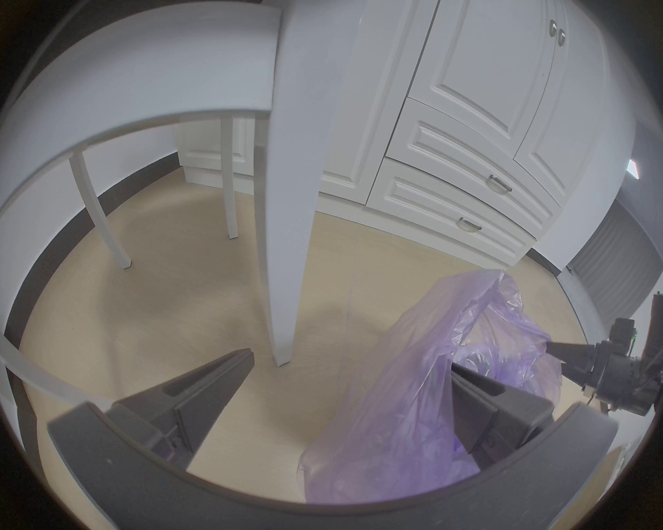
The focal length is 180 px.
The distance from the camera to point (276, 304) is 13.1 cm.
distance from point (280, 261) to point (394, 111) is roughly 53.7 cm
The photo places point (489, 255) at a depth of 63.0 cm.
From the viewpoint of this photo, point (332, 233) is 59.1 cm away.
